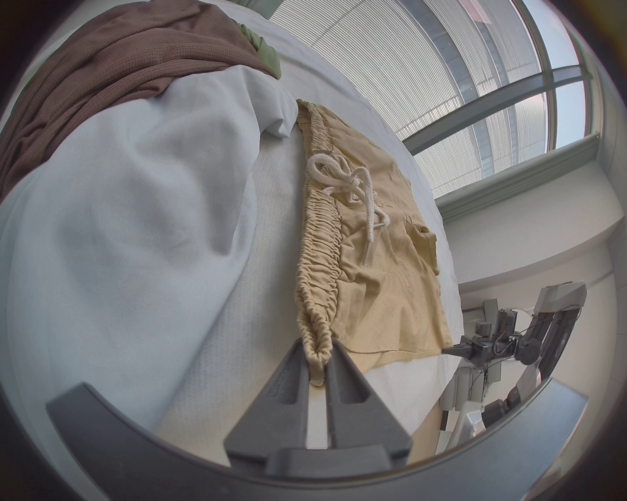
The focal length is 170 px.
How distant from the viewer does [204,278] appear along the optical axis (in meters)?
0.078

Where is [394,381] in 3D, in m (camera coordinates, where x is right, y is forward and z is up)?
(0.110, 0.180, -0.175)

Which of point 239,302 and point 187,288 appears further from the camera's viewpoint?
point 239,302

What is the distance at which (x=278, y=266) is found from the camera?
12.5cm

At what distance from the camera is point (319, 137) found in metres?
0.167

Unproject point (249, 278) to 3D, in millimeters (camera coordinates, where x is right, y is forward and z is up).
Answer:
(-43, 108, -18)

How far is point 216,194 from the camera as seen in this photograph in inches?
3.30

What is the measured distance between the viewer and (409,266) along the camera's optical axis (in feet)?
0.831

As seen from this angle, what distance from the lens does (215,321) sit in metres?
0.085

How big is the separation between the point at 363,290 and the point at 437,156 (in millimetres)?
1683

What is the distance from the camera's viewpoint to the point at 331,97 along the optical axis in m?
0.320

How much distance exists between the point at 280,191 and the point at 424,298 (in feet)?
0.993

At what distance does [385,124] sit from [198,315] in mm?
1082

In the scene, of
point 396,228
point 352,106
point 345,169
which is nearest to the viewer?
point 345,169

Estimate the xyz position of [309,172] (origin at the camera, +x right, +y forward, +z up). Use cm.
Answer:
(-0.4, 14.1, 7.0)

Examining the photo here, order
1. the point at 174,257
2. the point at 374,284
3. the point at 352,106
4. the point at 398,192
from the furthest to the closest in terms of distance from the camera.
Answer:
the point at 352,106, the point at 398,192, the point at 374,284, the point at 174,257

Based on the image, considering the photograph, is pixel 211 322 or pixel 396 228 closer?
pixel 211 322

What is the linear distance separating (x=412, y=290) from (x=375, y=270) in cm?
15.2

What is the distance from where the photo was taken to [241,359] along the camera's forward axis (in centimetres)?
8.7

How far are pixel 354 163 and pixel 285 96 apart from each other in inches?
4.60

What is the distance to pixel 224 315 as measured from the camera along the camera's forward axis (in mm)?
90

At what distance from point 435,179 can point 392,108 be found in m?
0.821

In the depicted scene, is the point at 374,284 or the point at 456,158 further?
the point at 456,158
